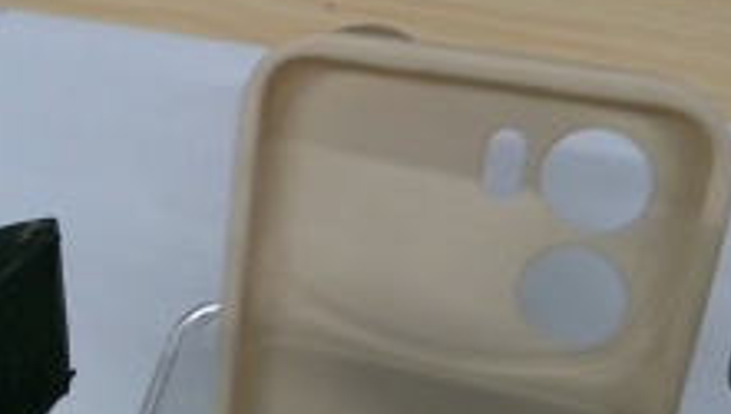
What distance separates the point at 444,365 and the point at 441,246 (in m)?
0.024

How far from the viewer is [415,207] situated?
0.138 metres

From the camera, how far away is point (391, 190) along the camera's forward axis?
13.8 centimetres

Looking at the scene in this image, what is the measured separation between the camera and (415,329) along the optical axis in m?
0.142

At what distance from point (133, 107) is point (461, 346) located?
0.169 m

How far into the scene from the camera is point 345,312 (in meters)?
0.143

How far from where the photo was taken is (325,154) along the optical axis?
13.7 cm

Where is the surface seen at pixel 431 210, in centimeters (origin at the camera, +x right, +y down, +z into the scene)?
(1.2, 0.1, 13.8)

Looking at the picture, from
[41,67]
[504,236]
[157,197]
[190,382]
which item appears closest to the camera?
[504,236]

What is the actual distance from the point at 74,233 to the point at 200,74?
74 mm

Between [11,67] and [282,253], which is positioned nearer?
[282,253]

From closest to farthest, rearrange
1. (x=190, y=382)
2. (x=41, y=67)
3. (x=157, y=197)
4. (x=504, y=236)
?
(x=504, y=236)
(x=190, y=382)
(x=157, y=197)
(x=41, y=67)

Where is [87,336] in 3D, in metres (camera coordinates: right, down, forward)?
(-0.087, 0.040, 0.221)

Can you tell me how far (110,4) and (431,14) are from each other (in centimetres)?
13.5

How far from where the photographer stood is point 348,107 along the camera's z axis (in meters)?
0.134

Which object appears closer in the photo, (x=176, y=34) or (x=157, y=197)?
(x=157, y=197)

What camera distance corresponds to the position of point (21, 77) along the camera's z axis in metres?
0.268

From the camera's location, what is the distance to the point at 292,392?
14.6 centimetres

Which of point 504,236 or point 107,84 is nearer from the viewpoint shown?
point 504,236

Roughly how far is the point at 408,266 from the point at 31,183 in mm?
166

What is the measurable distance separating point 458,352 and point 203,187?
13.0cm

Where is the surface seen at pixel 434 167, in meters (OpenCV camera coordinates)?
(0.013, -0.008, 0.136)

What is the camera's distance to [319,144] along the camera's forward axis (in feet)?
0.447
